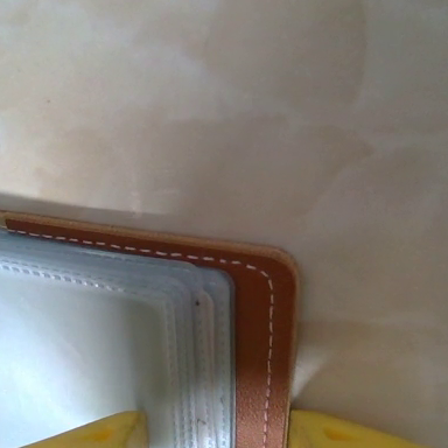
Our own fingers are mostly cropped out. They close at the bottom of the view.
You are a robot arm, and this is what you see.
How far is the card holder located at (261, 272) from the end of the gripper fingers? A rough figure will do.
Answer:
Estimated at 4 cm.
